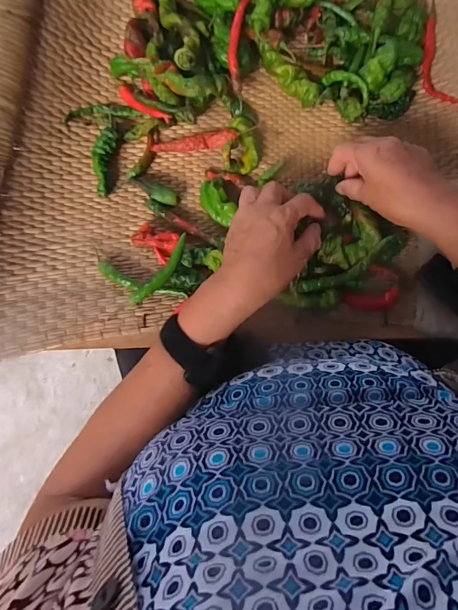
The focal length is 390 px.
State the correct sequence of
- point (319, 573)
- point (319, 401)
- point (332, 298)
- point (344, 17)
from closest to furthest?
point (319, 573)
point (319, 401)
point (332, 298)
point (344, 17)

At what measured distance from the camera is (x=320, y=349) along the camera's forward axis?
37.4 centimetres

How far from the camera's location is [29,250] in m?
0.431

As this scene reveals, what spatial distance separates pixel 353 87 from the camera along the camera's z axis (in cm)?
41.1

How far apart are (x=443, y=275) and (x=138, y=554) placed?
1.032 ft

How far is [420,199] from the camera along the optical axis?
31.0 centimetres

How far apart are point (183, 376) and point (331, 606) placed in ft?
0.588

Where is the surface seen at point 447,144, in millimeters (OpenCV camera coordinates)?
(265, -196, 418)

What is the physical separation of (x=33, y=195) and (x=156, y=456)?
1.069 feet

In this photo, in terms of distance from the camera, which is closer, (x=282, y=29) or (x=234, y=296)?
(x=234, y=296)

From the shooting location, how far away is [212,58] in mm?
452

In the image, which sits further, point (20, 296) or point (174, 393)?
point (20, 296)

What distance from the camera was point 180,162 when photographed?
468 mm

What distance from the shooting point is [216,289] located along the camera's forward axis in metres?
0.328

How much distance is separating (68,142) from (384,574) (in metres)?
0.494

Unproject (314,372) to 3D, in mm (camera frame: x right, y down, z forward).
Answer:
(69, 47, 307)

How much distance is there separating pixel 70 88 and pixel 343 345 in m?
0.443

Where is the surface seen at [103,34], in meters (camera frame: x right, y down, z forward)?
(-0.165, -0.364, 0.477)

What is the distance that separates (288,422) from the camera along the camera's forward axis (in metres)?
0.265

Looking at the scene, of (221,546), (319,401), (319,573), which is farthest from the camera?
(319,401)

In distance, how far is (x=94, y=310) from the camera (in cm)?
40.7

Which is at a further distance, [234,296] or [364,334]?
[364,334]

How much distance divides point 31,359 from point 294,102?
30.46 inches
